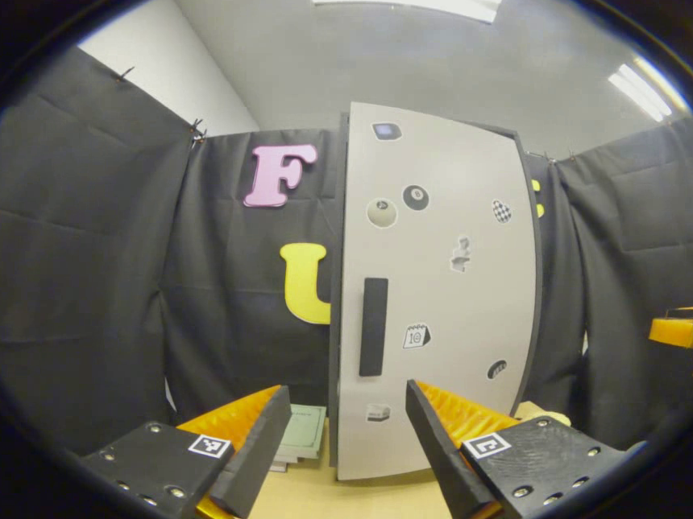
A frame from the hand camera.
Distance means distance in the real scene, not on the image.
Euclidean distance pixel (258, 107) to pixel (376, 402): 311.7 cm
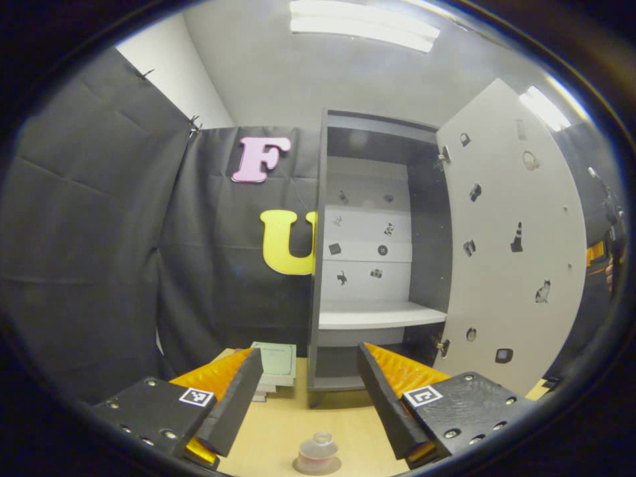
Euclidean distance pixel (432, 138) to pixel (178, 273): 121.5 cm
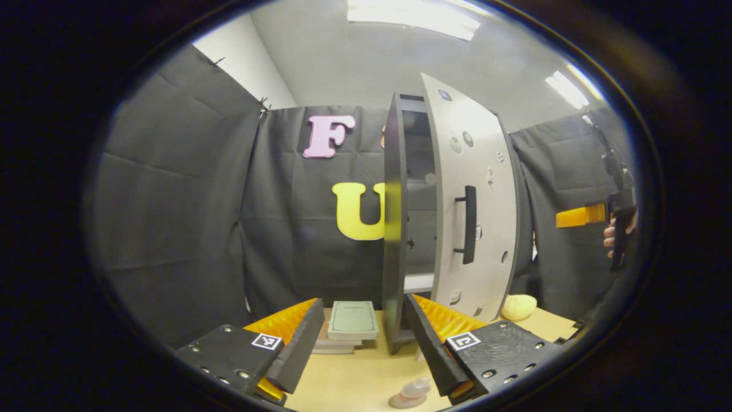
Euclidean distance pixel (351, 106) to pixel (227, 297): 144.6 cm
